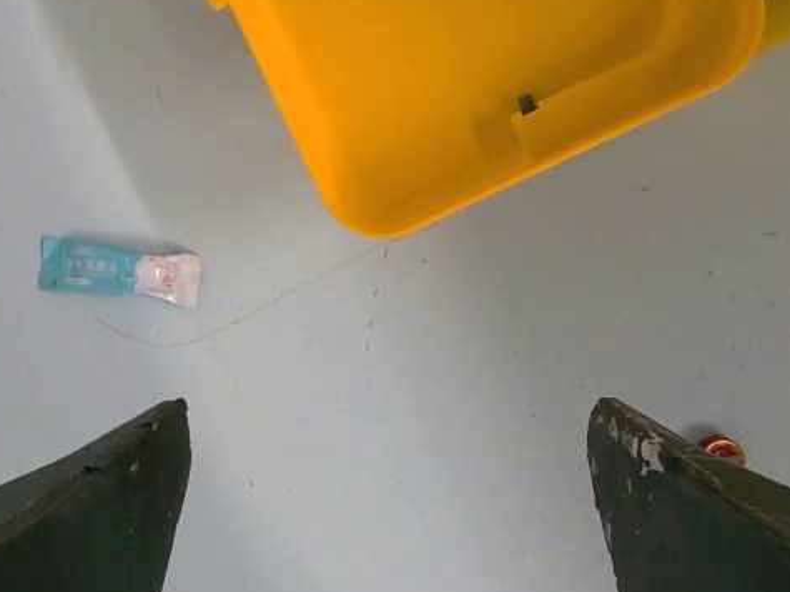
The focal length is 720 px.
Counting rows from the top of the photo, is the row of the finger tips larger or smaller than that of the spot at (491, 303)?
The row number is larger for the finger tips.
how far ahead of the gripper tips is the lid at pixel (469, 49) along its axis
Estimated 16 centimetres.
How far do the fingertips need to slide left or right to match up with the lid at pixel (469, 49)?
Roughly 3 centimetres right.
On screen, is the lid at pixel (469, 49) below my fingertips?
No.
